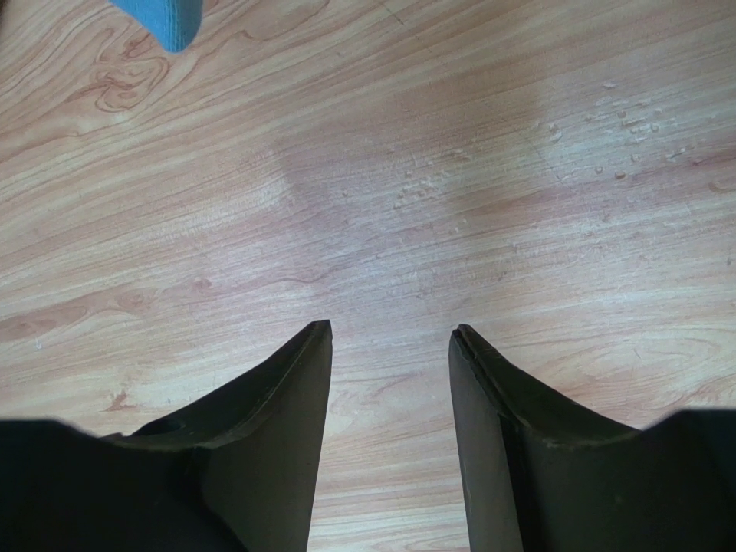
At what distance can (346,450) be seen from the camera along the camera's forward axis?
27.6 centimetres

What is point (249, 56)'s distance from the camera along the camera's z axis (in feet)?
0.695

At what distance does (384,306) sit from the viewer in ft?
0.779

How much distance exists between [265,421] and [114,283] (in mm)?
236

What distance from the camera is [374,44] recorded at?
196 millimetres

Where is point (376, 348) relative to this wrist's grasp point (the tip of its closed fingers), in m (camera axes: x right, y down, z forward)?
(-0.002, 0.020, 0.098)

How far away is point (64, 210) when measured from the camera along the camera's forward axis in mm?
268

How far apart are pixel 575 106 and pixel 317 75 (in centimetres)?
10.5

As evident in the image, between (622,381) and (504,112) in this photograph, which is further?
(622,381)

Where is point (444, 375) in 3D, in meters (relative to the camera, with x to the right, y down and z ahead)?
(0.038, 0.049, 0.242)

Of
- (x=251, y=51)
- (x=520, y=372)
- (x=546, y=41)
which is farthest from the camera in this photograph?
(x=251, y=51)

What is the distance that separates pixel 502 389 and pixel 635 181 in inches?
5.51

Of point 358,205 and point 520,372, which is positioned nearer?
point 520,372

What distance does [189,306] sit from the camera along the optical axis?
268 millimetres

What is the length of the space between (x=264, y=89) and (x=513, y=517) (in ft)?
0.652

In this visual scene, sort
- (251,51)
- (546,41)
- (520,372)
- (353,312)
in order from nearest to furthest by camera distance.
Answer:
(520,372)
(546,41)
(251,51)
(353,312)

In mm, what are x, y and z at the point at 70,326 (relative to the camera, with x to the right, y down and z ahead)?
(-175, 30, 297)

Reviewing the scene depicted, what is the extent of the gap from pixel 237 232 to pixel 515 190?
0.133 metres

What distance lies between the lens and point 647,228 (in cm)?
19.3

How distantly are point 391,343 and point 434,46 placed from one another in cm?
13.5

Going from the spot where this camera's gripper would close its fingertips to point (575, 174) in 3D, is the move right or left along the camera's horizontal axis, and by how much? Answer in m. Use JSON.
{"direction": "right", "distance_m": 0.077}

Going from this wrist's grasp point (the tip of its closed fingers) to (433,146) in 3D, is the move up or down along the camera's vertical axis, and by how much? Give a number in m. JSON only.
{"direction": "up", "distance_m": 0.070}

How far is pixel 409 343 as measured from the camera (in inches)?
9.49

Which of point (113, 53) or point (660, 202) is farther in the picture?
point (113, 53)

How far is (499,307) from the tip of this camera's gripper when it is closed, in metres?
0.090

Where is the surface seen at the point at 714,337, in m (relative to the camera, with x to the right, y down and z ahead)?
(0.147, 0.026, 0.201)

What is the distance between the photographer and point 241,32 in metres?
0.209
